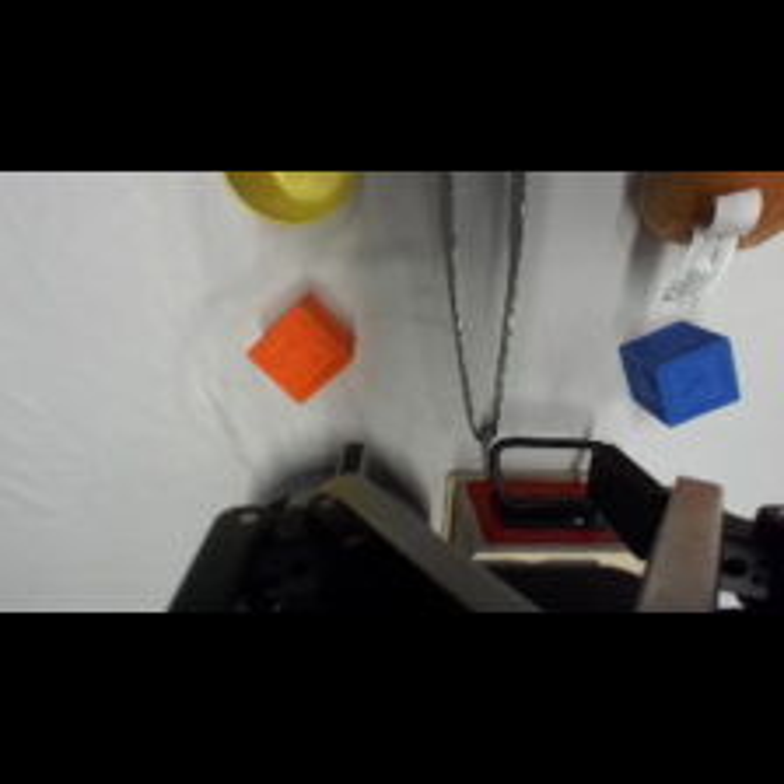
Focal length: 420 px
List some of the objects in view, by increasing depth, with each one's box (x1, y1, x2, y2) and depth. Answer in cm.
- orange cube: [248, 294, 354, 402], 31.0 cm
- blue cube: [620, 322, 742, 427], 32.6 cm
- metal chain: [441, 172, 528, 452], 38.8 cm

